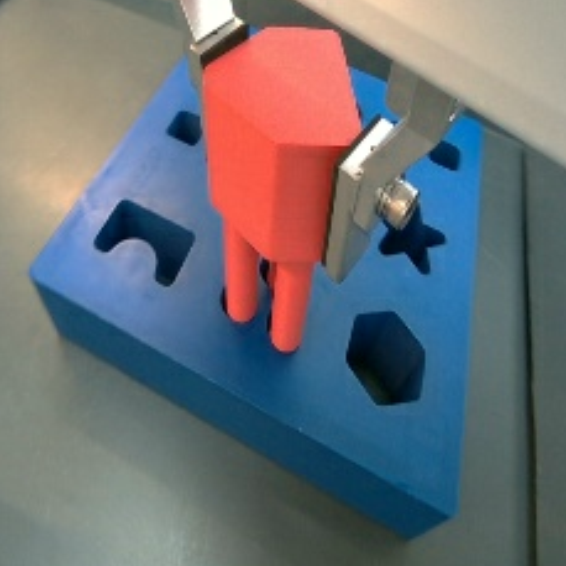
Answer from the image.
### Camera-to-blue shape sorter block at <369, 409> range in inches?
The camera is 7.3 inches from the blue shape sorter block at <369, 409>.

